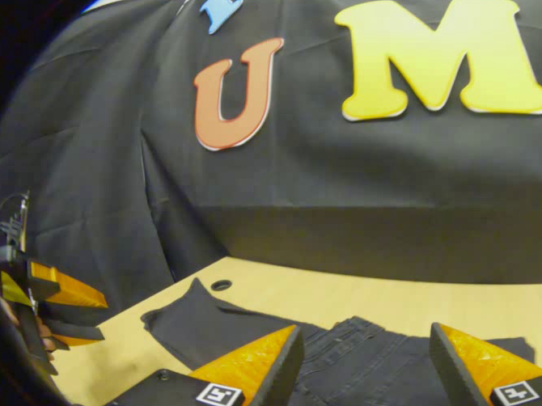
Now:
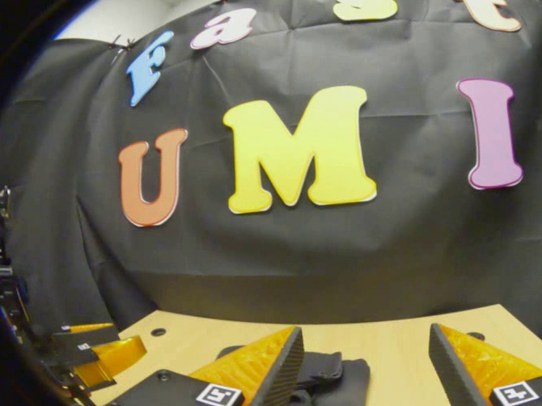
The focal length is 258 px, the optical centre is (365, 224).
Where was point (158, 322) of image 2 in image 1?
[225, 272]
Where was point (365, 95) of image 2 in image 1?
[516, 5]
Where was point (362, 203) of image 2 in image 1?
[532, 116]
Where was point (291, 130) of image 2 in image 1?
[431, 26]
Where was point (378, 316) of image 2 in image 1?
[524, 278]
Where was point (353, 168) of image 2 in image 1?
[521, 72]
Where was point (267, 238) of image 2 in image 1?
[397, 155]
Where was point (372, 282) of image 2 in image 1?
[532, 229]
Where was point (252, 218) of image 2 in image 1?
[376, 127]
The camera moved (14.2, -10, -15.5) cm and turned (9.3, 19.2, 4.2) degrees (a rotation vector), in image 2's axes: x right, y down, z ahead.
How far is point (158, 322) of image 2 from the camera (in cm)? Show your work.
In image 1: (225, 272)
Lens distortion: too large to triangulate
Depth ≈ 59.9 cm
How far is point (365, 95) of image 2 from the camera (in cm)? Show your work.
In image 1: (516, 5)
Lens distortion: too large to triangulate
Depth ≈ 54.9 cm
